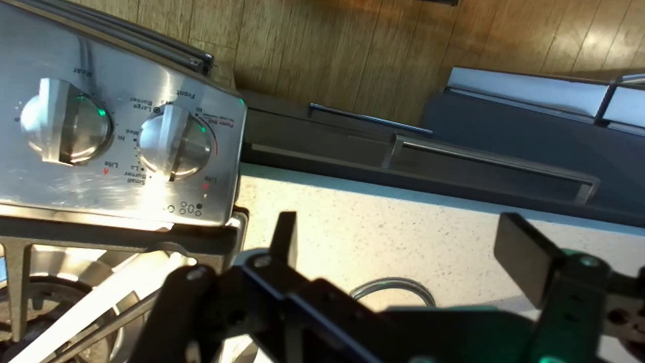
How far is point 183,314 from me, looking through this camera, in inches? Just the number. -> 3.6
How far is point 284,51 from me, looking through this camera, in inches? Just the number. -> 44.5
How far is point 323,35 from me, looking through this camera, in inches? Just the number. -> 44.9
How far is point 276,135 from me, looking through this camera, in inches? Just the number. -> 16.0
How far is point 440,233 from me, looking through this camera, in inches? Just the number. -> 15.3
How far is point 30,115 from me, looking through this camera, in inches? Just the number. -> 9.5
